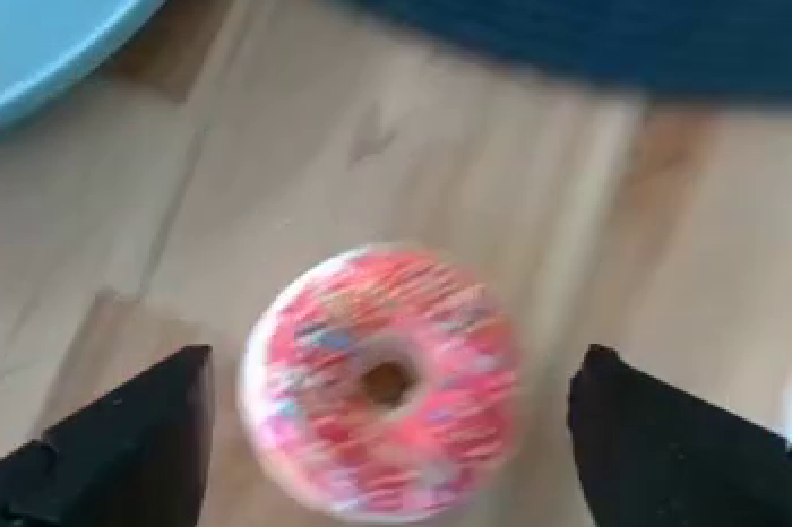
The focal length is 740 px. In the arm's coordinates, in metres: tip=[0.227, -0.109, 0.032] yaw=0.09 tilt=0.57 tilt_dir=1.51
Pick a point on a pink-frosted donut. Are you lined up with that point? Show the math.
Pink-frosted donut: pixel (322, 335)
Going straight down, the gripper lands at: (370, 396)
Offset right in the picture: about -0.010 m
Offset up in the picture: about 0.011 m
Picture right, in the arm's axes = (cos(yaw), sin(yaw)) = (cos(0.09), sin(0.09)) = (0.996, 0.090)
Picture up, in the arm's axes = (-sin(yaw), cos(yaw)) = (-0.090, 0.996)
Move = offset right * picture right + offset up * picture up = -0.010 * (0.996, 0.090) + 0.011 * (-0.090, 0.996) = (-0.011, 0.010) m
Goal = tip + move = (0.227, -0.109) + (-0.011, 0.010) = (0.216, -0.099) m
Length of the move = sqrt((-0.011)^2 + 0.010^2) = 0.015 m
Lined up (within 0.02 m)? 0.015 < 0.02, so yes
